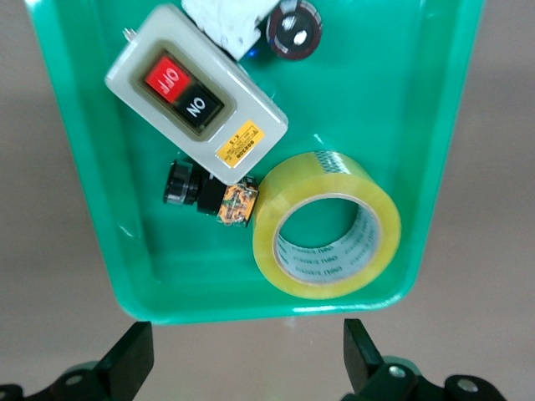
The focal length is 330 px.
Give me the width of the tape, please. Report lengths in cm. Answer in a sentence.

The tape is approximately 10.7 centimeters in width.

